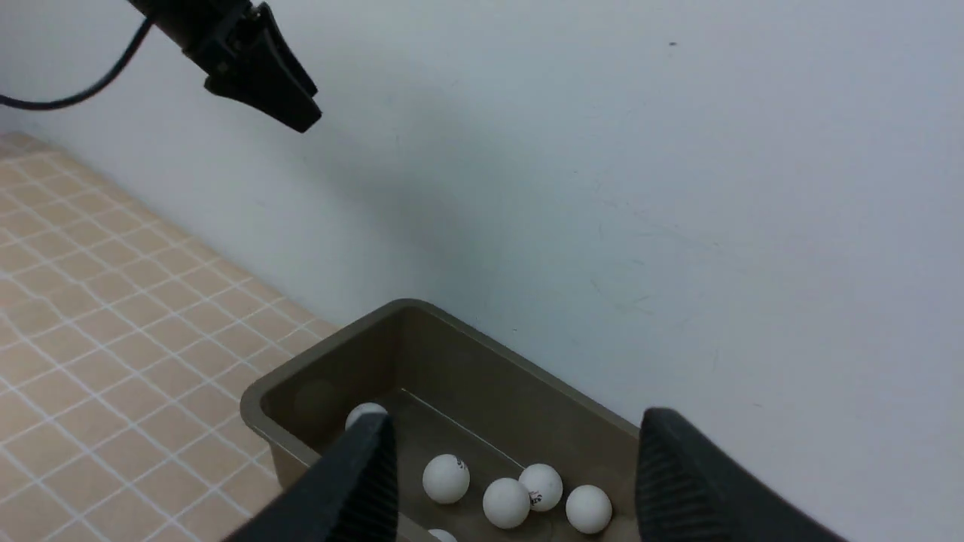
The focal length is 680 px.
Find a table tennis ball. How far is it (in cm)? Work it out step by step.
Location: (446, 469)
Edges: (432, 499), (459, 459)
Size in pixels = √((459 - 432)² + (499 - 459)²) = 48 px
Real size ≈ 4.0 cm
Depth = focal length × real size / size in pixels = 680 × 4.0 / 48 = 56.7 cm
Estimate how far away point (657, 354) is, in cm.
58.2
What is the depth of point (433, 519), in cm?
57.9
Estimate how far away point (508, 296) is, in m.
0.639
